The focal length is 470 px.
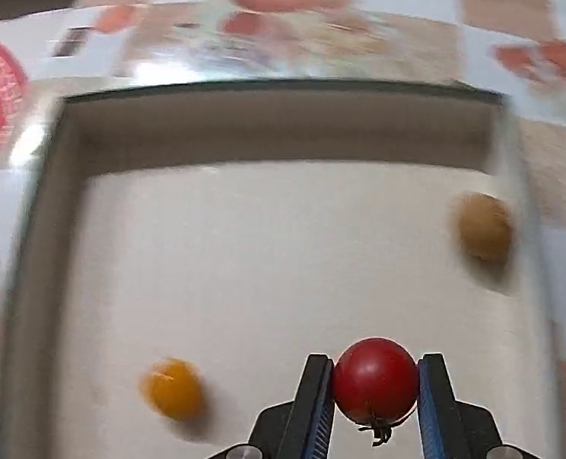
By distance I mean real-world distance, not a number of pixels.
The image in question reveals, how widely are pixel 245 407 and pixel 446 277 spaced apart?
9.8cm

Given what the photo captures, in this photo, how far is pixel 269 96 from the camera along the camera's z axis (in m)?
0.202

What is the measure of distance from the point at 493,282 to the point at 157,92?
0.171 meters

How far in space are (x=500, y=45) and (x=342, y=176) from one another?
133 millimetres

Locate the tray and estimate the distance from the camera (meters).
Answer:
(279,124), 0.216 meters

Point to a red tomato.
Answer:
(375, 388)

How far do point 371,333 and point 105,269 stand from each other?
0.120 metres

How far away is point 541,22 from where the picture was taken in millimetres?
247

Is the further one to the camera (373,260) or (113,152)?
(113,152)

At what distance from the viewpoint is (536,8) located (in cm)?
25.2

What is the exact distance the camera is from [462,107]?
7.63 inches

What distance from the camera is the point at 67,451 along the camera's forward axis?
6.73 inches

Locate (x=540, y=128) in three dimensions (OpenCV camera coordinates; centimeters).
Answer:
(13.3, -5.5, 21.6)

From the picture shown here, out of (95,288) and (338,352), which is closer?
(338,352)

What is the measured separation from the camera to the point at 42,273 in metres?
0.190

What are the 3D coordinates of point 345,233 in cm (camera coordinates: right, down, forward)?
(2.7, 0.2, 19.9)

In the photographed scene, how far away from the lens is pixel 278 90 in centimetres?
19.9

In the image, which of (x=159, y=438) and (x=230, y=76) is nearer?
(x=159, y=438)

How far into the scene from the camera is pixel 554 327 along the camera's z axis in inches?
6.97
